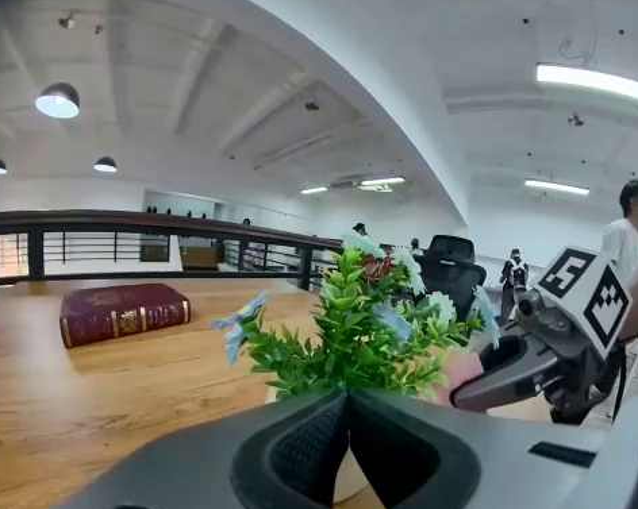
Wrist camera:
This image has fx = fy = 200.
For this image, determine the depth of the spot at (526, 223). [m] Looks like 3.230 metres.
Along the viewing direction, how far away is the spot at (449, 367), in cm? Estimated at 14.9 centimetres.
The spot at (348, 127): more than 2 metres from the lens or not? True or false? true
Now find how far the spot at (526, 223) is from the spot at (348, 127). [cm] Just about 427.8 centimetres.
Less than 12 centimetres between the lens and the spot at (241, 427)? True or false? true
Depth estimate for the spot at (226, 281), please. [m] About 0.753 metres.
